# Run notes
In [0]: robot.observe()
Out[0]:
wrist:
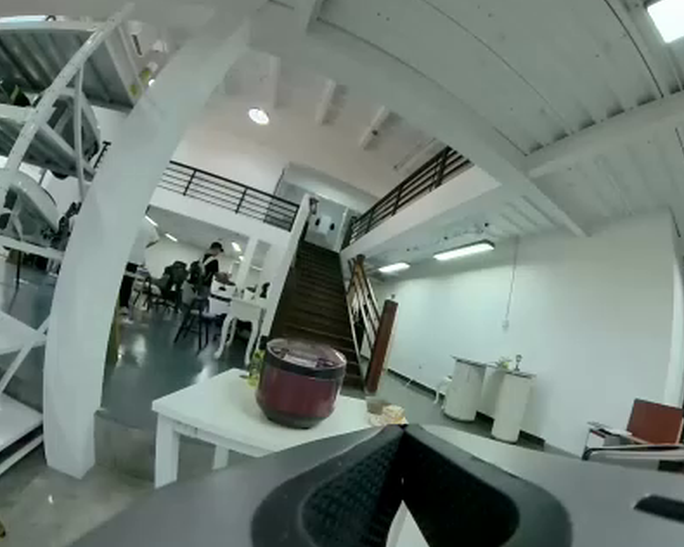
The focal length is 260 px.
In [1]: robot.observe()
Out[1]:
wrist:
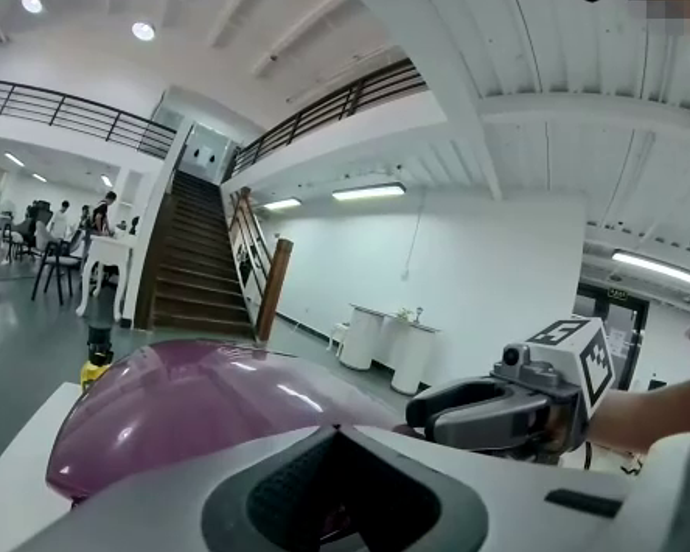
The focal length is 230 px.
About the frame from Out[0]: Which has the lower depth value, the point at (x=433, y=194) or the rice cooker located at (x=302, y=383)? rice cooker located at (x=302, y=383)
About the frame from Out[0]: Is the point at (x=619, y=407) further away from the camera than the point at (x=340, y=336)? no
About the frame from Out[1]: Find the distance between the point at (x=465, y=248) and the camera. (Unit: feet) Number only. 8.8
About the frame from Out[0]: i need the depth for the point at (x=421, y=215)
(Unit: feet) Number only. 11.3
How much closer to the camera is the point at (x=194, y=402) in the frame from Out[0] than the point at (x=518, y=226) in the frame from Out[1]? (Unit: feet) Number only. 5.3
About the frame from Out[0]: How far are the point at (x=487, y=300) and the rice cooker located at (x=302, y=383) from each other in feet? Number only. 11.5
